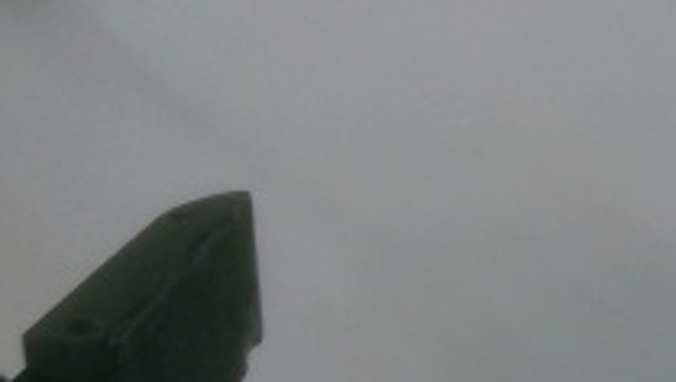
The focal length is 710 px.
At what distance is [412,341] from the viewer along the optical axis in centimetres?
21.6

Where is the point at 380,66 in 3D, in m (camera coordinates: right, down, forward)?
(0.019, -0.053, 0.298)

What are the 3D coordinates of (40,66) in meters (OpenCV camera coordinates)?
(-0.122, -0.052, 0.317)

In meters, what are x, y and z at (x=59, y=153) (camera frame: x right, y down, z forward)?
(-0.101, -0.014, 0.283)

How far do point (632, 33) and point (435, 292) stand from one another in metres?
0.161

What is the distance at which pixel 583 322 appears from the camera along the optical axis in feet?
0.697

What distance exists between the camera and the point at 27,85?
0.310 meters

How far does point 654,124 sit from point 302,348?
0.160 meters

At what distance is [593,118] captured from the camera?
268mm

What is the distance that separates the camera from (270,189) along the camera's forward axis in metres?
0.261

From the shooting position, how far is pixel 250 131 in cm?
28.1

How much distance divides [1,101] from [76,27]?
49 mm

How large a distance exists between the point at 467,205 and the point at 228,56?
12.8cm

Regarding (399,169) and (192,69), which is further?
(192,69)

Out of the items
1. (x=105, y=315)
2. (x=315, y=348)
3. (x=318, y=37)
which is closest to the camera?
(x=105, y=315)

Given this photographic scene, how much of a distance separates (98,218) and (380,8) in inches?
5.98

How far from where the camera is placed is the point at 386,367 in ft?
0.696

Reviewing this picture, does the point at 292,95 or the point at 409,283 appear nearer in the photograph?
the point at 409,283

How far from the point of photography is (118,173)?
27.4cm

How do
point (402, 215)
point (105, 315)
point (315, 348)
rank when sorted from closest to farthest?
1. point (105, 315)
2. point (315, 348)
3. point (402, 215)

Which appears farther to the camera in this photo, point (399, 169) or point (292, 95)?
point (292, 95)

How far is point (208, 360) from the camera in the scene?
0.085 metres

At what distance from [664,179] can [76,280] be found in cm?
20.6
